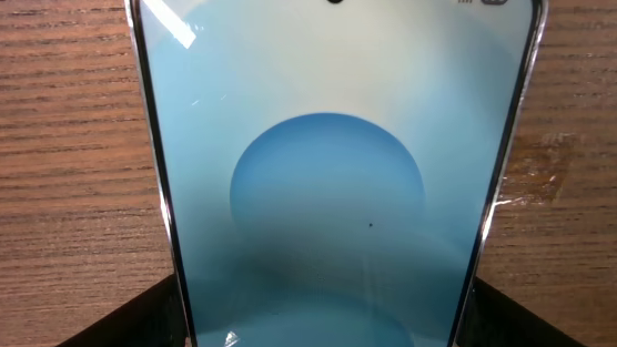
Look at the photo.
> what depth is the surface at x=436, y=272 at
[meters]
0.083 m.
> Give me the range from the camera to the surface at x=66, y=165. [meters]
0.089 m.
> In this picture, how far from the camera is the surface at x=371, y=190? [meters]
0.077 m.
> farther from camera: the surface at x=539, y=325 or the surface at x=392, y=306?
The surface at x=392, y=306.
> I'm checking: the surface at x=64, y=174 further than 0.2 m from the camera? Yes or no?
No.
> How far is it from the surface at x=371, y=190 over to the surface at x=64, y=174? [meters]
0.074 m.
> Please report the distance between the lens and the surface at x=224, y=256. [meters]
0.083 m.
